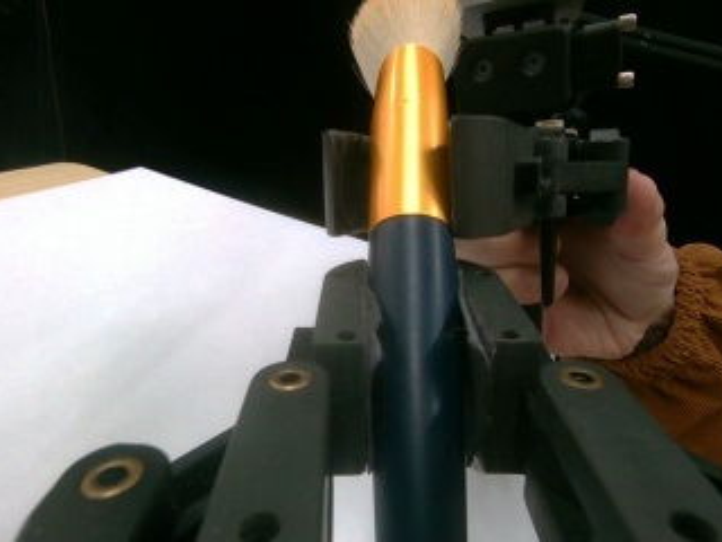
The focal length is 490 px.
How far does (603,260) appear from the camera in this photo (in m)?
0.194

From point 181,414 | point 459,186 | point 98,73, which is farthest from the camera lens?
point 98,73

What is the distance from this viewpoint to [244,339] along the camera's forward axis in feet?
1.095

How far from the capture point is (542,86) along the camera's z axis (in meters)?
0.187

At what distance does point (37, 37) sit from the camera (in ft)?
3.800

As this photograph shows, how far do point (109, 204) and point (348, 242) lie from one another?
9.57 inches

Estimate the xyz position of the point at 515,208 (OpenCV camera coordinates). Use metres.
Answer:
(0.033, -0.013, 0.105)

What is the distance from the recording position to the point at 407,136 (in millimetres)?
92

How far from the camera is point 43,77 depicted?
121.4 centimetres

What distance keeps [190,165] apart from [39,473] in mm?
1063

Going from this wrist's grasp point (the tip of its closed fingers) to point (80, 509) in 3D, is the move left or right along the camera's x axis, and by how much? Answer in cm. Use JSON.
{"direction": "left", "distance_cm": 3.9}

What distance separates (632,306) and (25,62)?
1.416m

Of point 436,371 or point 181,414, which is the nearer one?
point 436,371

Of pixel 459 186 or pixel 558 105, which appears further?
pixel 558 105

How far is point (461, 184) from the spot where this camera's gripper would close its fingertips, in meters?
0.032

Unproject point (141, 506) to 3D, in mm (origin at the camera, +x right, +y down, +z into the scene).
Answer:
(-23, 25, 51)

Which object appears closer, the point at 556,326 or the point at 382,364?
the point at 382,364

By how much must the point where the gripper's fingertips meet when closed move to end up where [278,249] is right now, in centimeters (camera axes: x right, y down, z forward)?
(-9.0, -2.8, 36.4)

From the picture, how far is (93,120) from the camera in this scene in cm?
125.1

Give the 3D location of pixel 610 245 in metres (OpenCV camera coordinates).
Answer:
(0.095, -0.010, 0.186)

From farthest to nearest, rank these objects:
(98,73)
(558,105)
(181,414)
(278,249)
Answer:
(98,73) > (278,249) > (181,414) > (558,105)

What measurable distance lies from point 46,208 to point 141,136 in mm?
866

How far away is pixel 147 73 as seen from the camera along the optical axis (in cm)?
113.6

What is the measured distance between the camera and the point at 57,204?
449 millimetres

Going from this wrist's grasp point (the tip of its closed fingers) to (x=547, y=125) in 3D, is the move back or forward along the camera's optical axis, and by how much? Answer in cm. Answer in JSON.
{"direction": "forward", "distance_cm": 7.2}

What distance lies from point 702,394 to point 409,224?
0.236 m

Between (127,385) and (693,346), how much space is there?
0.294 meters
